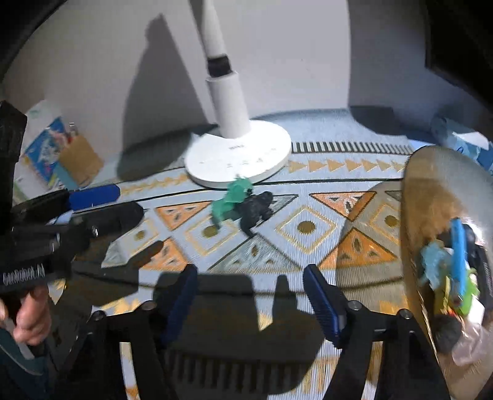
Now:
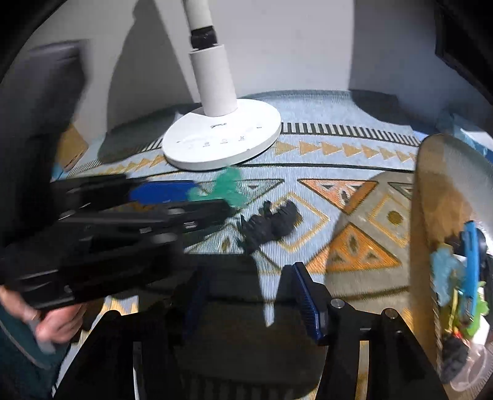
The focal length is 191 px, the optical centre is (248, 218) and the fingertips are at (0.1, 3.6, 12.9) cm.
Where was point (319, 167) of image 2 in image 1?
[326, 182]
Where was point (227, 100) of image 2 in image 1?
[242, 122]
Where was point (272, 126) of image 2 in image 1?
[284, 148]
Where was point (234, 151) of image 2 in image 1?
[255, 172]
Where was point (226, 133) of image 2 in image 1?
[245, 154]
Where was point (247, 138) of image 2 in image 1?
[265, 160]
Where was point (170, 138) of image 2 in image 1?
[194, 159]
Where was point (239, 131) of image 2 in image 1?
[256, 153]
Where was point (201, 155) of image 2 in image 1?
[225, 175]
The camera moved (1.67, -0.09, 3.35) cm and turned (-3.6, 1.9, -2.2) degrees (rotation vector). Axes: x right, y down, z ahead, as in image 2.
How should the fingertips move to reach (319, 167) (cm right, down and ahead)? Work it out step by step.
In image 1: (326, 182)
Lens distortion: small
Corrected for the turn = (326, 182) rotated by (3.6, -1.9, 2.2) degrees = (321, 173)
Shift in y = 173 − 167 = 6 px, too small to triangulate
Depth ≈ 17.8 cm
Right of the camera ≈ 7.2 cm
Down from the camera ≈ -5.1 cm
From the fingertips = (right, down, depth) − fingertips = (7.2, -5.1, 17.8) − (0.1, 3.6, 12.9) = (7.1, -8.7, 4.9) cm
Would closing now pinch that exact spot? no
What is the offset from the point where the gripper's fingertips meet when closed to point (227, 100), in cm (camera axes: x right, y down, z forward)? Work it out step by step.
In image 1: (242, 122)
Lens distortion: too large to triangulate
Depth ≈ 21.7 cm
Right of the camera ≈ -2.8 cm
Down from the camera ≈ -15.8 cm
From the fingertips = (right, down, depth) − fingertips = (-2.8, -15.8, 21.7) − (0.1, 3.6, 12.9) = (-2.9, -19.4, 8.8) cm
Would closing now pinch that exact spot? no
